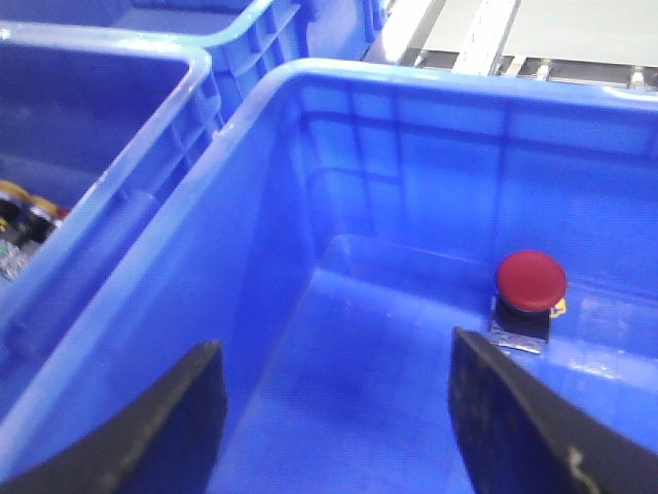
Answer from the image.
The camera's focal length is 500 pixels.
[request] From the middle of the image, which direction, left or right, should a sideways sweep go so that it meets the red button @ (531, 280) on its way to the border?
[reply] right
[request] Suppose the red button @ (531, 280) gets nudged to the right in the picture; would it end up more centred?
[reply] no
